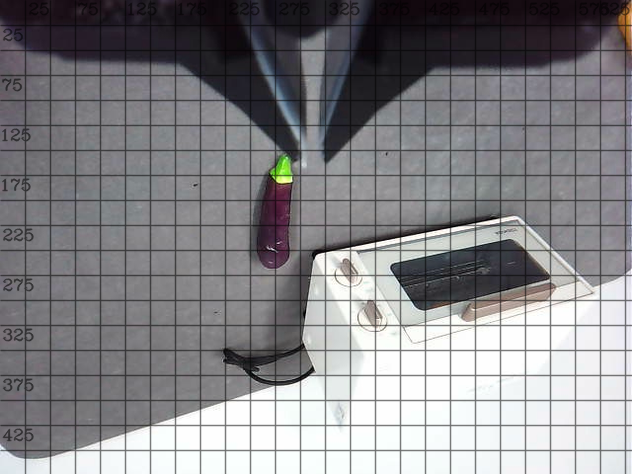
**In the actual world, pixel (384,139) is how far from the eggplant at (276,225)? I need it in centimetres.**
Roughly 17.5 cm.

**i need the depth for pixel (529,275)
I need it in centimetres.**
Its depth is about 63.8 cm.

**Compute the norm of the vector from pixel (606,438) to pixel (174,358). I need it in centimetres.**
Approximately 80.7 cm.

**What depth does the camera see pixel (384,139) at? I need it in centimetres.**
Its depth is about 56.2 cm.

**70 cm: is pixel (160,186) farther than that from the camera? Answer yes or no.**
No.

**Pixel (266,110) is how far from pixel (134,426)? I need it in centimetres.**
It's about 87.4 cm.

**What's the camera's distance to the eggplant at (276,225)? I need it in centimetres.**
Looks like 55.1 cm.

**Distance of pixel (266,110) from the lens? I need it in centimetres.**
The camera is 9.7 cm from pixel (266,110).

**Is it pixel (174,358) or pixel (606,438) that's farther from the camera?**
Pixel (606,438) is farther.

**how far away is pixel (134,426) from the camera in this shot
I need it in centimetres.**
The camera is 82.2 cm from pixel (134,426).

